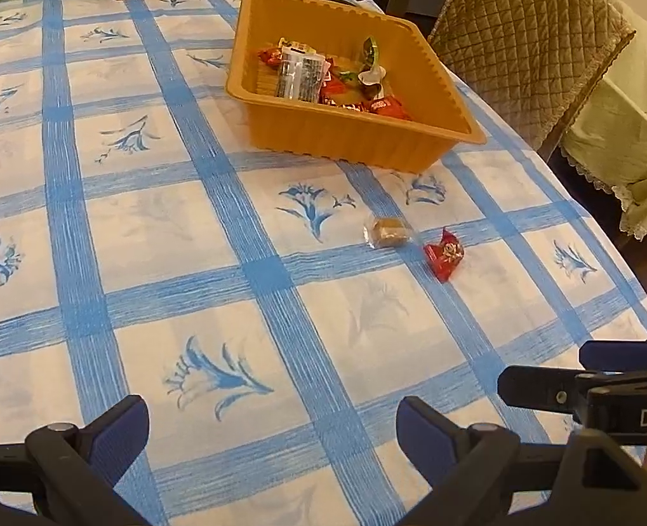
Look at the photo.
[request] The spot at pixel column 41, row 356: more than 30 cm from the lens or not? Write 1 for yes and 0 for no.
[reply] 0
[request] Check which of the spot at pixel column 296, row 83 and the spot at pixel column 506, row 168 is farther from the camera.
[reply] the spot at pixel column 506, row 168
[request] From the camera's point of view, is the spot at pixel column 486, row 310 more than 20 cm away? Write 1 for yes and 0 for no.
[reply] 1
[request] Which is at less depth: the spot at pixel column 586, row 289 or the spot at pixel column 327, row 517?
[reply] the spot at pixel column 327, row 517
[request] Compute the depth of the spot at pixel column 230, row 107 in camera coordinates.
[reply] 42.2 cm
